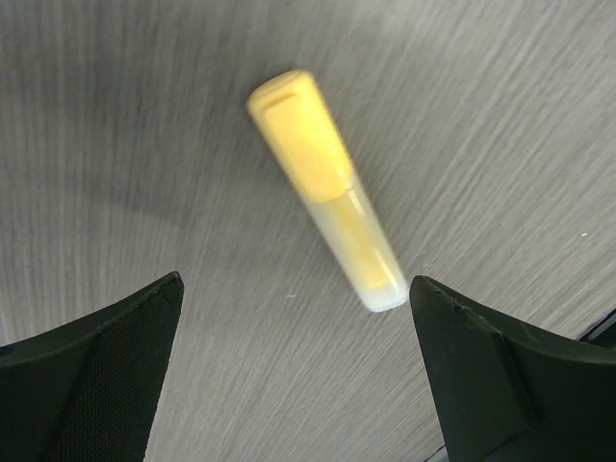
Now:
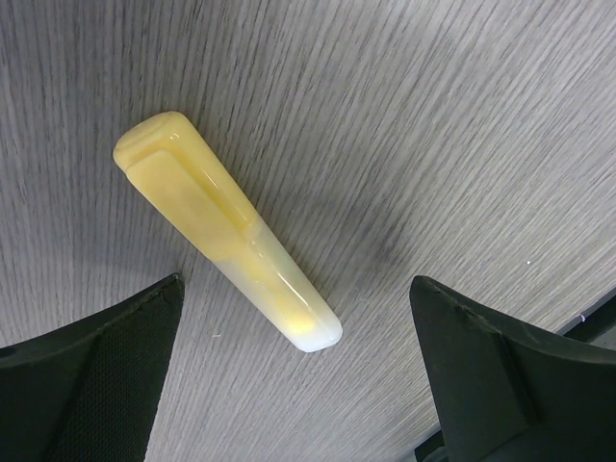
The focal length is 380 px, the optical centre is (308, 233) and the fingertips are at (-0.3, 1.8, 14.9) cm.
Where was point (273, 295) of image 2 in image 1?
[356, 246]
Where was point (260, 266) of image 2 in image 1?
[351, 214]
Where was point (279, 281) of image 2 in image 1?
[365, 232]
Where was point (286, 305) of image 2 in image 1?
[365, 258]
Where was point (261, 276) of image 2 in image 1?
[349, 225]
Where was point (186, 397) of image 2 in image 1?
[249, 364]
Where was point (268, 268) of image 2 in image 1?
[357, 217]
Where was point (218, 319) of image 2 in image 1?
[295, 277]
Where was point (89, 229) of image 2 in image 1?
[204, 178]
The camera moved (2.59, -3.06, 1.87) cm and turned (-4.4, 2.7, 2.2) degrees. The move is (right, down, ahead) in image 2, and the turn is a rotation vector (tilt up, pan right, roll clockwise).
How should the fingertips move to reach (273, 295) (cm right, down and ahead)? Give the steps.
Match in image 1: (356, 246)
Lens distortion: small
Without the rotation = (356, 246) rotated by (4.4, -2.7, -2.2) degrees = (338, 215)
Disparity in y = 215 - 295 = -80 px
Pixels from centre = 215 - 233 = -18 px
Depth = (focal length · move down - pixels from centre · move ahead) / disparity = (380 · (-3.06) - (-18) · 1.87) / (-80) = (-1162.8 - (-33.66)) / (-80) = -1129.14 / (-80) = 14.1 cm
Right of the camera = (x - centre x) · depth / focal length = (273 - 308) · 14.1 / 380 = -1.3 cm
Down from the camera = (y - centre y) · depth / focal length = (295 - 233) · 14.1 / 380 = 2.3 cm
Offset = (right, down, depth) - fingertips = (-1.3, 2.3, 14.1) - (-0.3, 1.8, 14.9) = (-1.0, 0.5, -0.8) cm
Between the fingers? yes
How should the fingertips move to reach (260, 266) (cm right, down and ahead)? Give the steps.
Match in image 1: (351, 214)
Lens distortion: small
Without the rotation = (351, 214) rotated by (4.4, -2.7, -2.2) degrees = (332, 183)
Disparity in y = 183 - 266 = -83 px
Pixels from centre = 183 - 233 = -50 px
Depth = (focal length · move down - pixels from centre · move ahead) / disparity = (380 · (-3.06) - (-50) · 1.87) / (-83) = (-1162.8 - (-93.5)) / (-83) = -1069.3 / (-83) = 12.9 cm
Right of the camera = (x - centre x) · depth / focal length = (260 - 308) · 12.9 / 380 = -1.6 cm
Down from the camera = (y - centre y) · depth / focal length = (266 - 233) · 12.9 / 380 = 1.1 cm
Offset = (right, down, depth) - fingertips = (-1.6, 1.1, 12.9) - (-0.3, 1.8, 14.9) = (-1.3, -0.7, -2.0) cm
Between the fingers? no
